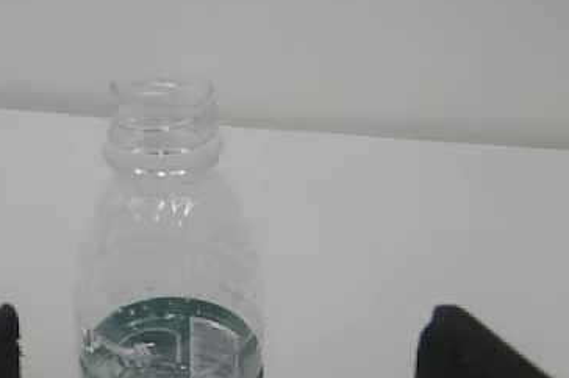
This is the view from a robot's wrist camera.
Q1. How far forward of the tool tip is the bottle, along the tool axis? (Unit: cm) Roughly is fine. Reply in plain English.
A1. Approx. 9 cm.

Q2. To center the gripper on the bottle, go left or right? Reply in plain English.
A2. The bottle? left.

